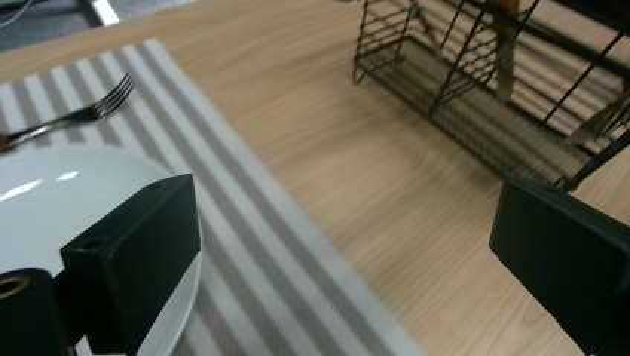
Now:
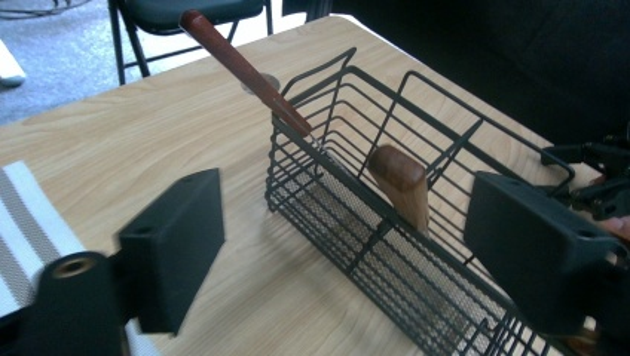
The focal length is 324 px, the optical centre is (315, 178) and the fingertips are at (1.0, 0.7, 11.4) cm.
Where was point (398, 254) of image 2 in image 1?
[480, 88]
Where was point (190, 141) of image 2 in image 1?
[285, 31]
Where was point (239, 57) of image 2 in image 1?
out of view
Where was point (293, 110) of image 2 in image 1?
out of view
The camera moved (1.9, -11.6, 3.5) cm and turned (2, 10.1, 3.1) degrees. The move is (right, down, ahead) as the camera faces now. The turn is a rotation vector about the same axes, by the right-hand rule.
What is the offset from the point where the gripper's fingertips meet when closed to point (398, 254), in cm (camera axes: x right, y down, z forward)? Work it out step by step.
Same point in image 1: (480, 88)
Lens distortion: small
Without the rotation = (480, 88) rotated by (-2, -10.1, -3.1) degrees = (408, 99)
Disparity in y = 99 − 254 = -155 px
Pixels from centre = 99 − 178 = -79 px
Depth = (focal length × move down − pixels from centre × move ahead) / disparity = (324 × (-11.6) − (-79) × 3.5) / (-155) = (-3758.4 − (-276.5)) / (-155) = -3481.9 / (-155) = 22.5 cm
Right of the camera = (x − centre x) × depth / focal length = (398 − 315) × 22.5 / 324 = 5.8 cm
Down from the camera = (y − centre y) × depth / focal length = (254 − 178) × 22.5 / 324 = 5.3 cm
From the fingertips = (right, down, depth) − fingertips = (5.8, 5.3, 22.5) − (1.0, 0.7, 11.4) = (4.8, 4.6, 11.1) cm
Between the fingers? no
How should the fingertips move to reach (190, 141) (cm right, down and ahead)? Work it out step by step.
Same point in image 1: (285, 31)
Lens distortion: small
Without the rotation = (285, 31) rotated by (-2, -10.1, -3.1) degrees = (219, 43)
Disparity in y = 43 − 141 = -98 px
Pixels from centre = 43 − 178 = -135 px
Depth = (focal length × move down − pixels from centre × move ahead) / disparity = (324 × (-11.6) − (-135) × 3.5) / (-98) = (-3758.4 − (-472.5)) / (-98) = -3285.9 / (-98) = 33.5 cm
Right of the camera = (x − centre x) × depth / focal length = (190 − 315) × 33.5 / 324 = -12.9 cm
Down from the camera = (y − centre y) × depth / focal length = (141 − 178) × 33.5 / 324 = -3.8 cm
From the fingertips = (right, down, depth) − fingertips = (-12.9, -3.8, 33.5) − (1.0, 0.7, 11.4) = (-13.9, -4.5, 22.1) cm
Between the fingers? no
